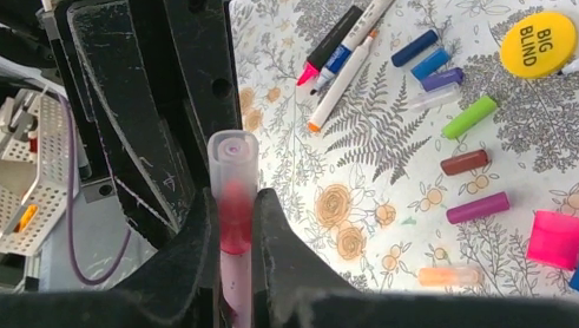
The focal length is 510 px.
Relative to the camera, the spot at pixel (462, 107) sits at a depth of 15.8 in.
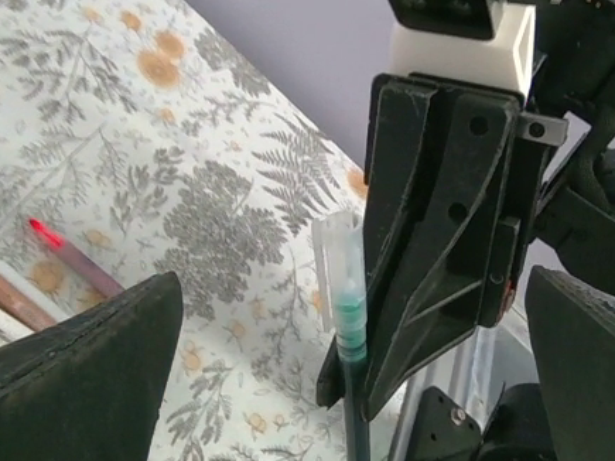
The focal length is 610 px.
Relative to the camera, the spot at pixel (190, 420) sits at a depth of 15.7 in.
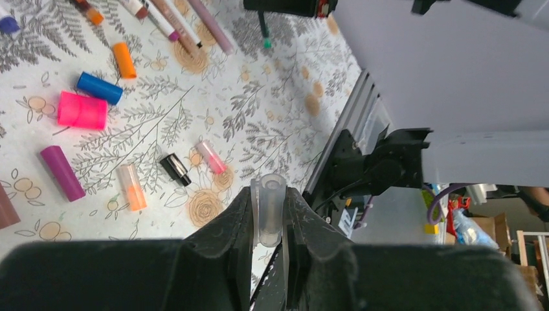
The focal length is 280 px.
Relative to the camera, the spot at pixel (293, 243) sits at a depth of 3.0 in.
